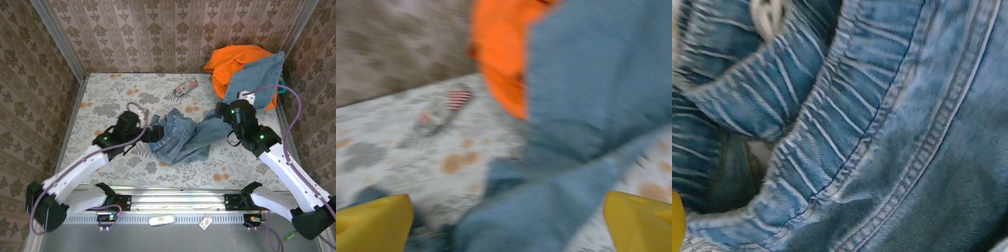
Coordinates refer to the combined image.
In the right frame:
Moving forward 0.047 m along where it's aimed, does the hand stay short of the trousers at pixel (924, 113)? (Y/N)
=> Y
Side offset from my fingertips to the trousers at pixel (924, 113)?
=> From here, 39 mm right.
